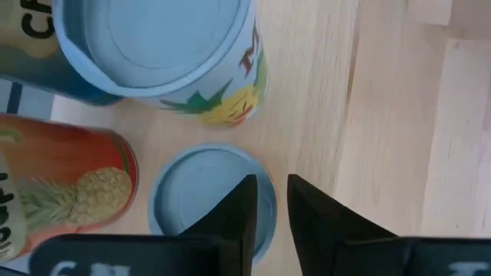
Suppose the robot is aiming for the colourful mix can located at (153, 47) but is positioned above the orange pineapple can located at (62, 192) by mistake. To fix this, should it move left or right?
right

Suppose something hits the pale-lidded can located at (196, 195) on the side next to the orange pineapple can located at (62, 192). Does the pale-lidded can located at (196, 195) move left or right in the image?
right

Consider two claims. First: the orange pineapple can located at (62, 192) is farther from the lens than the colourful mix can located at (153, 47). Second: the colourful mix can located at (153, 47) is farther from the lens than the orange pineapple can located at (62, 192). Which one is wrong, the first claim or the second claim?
the second claim

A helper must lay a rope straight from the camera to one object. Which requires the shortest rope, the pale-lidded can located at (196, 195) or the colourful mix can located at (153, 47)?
the colourful mix can

